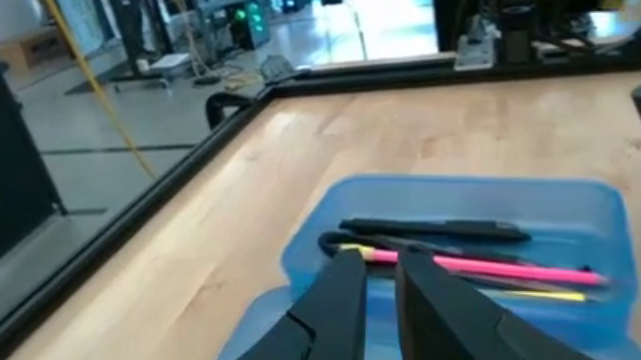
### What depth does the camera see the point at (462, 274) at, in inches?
About 13.8 inches from the camera.

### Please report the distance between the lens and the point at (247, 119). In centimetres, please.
It's roughly 75.6 centimetres from the lens.

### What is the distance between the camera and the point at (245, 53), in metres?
Maybe 4.562 metres.

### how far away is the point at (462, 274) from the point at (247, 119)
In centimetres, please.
47.8 centimetres

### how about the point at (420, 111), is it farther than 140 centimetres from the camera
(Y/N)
N

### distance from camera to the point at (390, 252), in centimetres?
The camera is 38.4 centimetres from the point at (390, 252).

